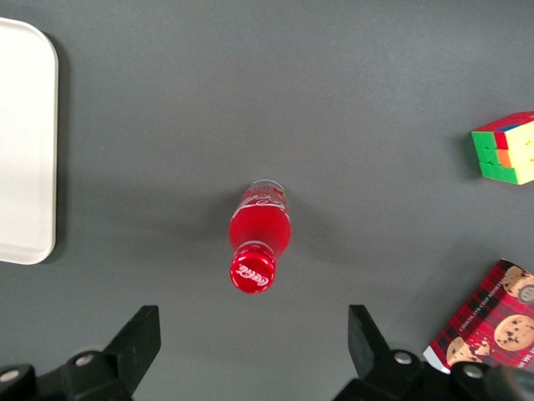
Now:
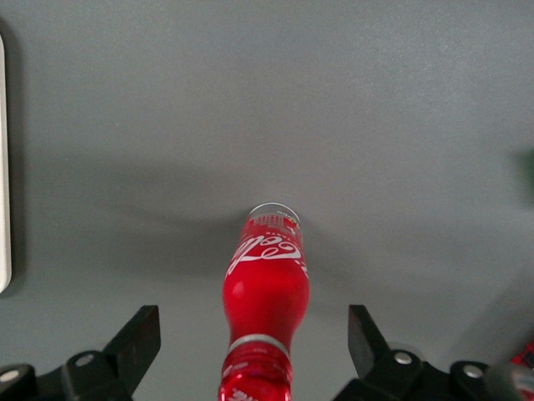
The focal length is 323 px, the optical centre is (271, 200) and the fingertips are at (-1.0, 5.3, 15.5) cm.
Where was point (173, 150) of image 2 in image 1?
[187, 139]
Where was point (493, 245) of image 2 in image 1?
[440, 211]
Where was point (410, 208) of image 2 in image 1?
[373, 182]
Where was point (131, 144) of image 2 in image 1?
[153, 134]
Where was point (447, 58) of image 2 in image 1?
[395, 66]
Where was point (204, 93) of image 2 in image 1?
[211, 94]
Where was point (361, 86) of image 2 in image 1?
[331, 87]
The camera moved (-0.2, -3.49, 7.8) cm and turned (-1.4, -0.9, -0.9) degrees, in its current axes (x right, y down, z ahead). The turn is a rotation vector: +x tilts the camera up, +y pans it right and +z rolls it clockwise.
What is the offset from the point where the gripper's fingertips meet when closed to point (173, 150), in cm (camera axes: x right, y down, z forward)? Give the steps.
In image 1: (187, 139)
Lens distortion: small
Corrected for the turn = (187, 139) rotated by (1.4, 0.9, 0.9) degrees = (193, 130)
Disparity in x = 193 - 173 = 20 px
Pixels from centre = 193 - 271 = -78 px
Depth = (focal length * move right - pixels from centre * move ahead) / disparity = (323 * (-0.2) - (-78) * 7.8) / 20 = (-64.6 - (-608.4)) / 20 = 543.8 / 20 = 27.2 cm
Right of the camera = (x - centre x) * depth / focal length = (173 - 271) * 27.2 / 323 = -8.3 cm
Down from the camera = (y - centre y) * depth / focal length = (150 - 200) * 27.2 / 323 = -4.2 cm
Offset = (right, down, depth) - fingertips = (-8.3, -4.2, 27.2) - (-1.0, 5.3, 15.5) = (-7.3, -9.5, 11.7) cm
Is that point where the fingertips would close? no
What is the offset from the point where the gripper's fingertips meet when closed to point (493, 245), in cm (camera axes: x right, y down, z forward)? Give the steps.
In image 1: (440, 211)
Lens distortion: small
Corrected for the turn = (440, 211) rotated by (1.4, 0.9, 0.9) degrees = (446, 206)
Disparity in x = 446 - 493 = -47 px
Pixels from centre = 446 - 271 = 175 px
Depth = (focal length * move right - pixels from centre * move ahead) / disparity = (323 * (-0.2) - 175 * 7.8) / (-47) = (-64.6 - 1365) / (-47) = -1429.6 / (-47) = 30.4 cm
Right of the camera: about 21.2 cm
Down from the camera: about 4.2 cm
Offset = (right, down, depth) - fingertips = (21.2, 4.2, 30.4) - (-1.0, 5.3, 15.5) = (22.2, -1.1, 14.9) cm
Is that point where the fingertips would close? no
